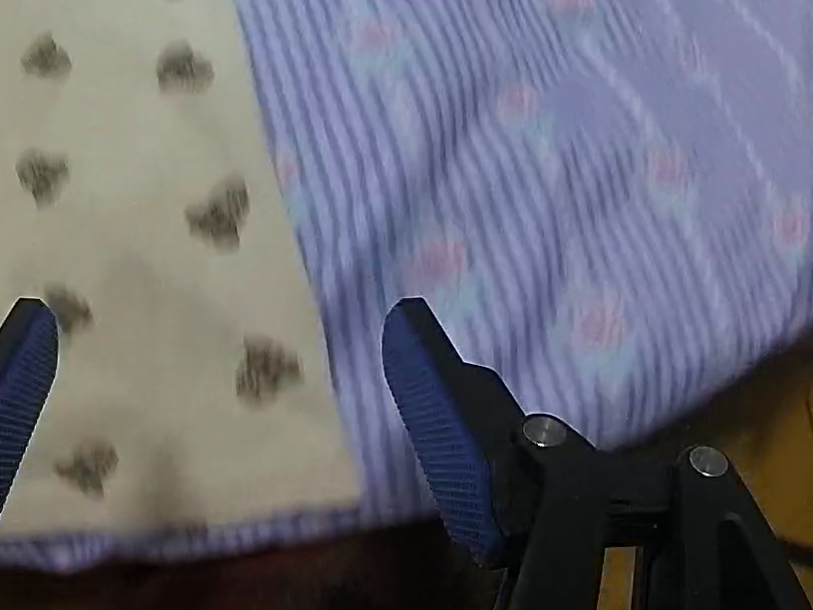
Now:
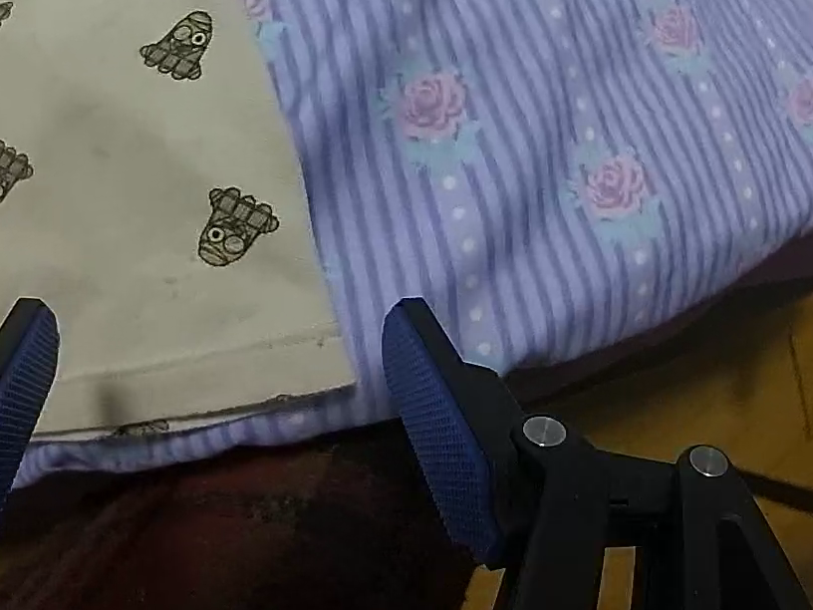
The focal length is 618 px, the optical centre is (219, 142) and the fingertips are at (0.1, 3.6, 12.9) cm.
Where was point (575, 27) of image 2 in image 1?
[571, 178]
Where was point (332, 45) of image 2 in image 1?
[351, 210]
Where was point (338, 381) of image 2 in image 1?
[349, 497]
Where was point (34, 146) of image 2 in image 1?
[92, 292]
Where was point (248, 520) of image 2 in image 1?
[275, 602]
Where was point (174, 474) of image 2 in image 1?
[211, 564]
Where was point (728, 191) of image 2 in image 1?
[704, 322]
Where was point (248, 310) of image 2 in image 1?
[275, 437]
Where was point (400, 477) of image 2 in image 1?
[412, 572]
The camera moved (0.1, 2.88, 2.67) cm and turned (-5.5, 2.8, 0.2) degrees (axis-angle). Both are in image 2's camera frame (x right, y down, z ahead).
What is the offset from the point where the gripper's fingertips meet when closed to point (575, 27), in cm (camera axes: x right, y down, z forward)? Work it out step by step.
In image 1: (571, 178)
Lens distortion: too large to triangulate
Estimated depth ≈ 16.6 cm
Right of the camera ≈ 11.0 cm
Down from the camera ≈ -3.6 cm
Offset = (right, down, depth) − fingertips = (11.0, -3.6, 16.6) − (0.1, 3.6, 12.9) = (10.9, -7.2, 3.7) cm
Would the fingertips close on that exact spot? no
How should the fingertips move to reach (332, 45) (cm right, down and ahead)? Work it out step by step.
In image 1: (351, 210)
Lens distortion: small
Without the rotation = (351, 210) rotated by (5.5, -2.8, -0.2) degrees = (319, 150)
Shift in y = 150 − 45 = 105 px
Pixels from centre = 150 − 142 = 8 px
Depth = (focal length × move down − pixels from centre × move ahead) ÷ shift = (618 × 2.88 − 8 × 2.67) ÷ 105 = (1779.84 − 21.36) ÷ 105 = 1758.48 ÷ 105 = 16.7 cm
Right of the camera = (x − centre x) × depth ÷ focal length = (332 − 219) × 16.7 ÷ 618 = 3.1 cm
Down from the camera = (y − centre y) × depth ÷ focal length = (45 − 142) × 16.7 ÷ 618 = -2.6 cm
Offset = (right, down, depth) − fingertips = (3.1, -2.6, 16.7) − (0.1, 3.6, 12.9) = (3.0, -6.2, 3.8) cm
Would the fingertips close on that exact spot? no
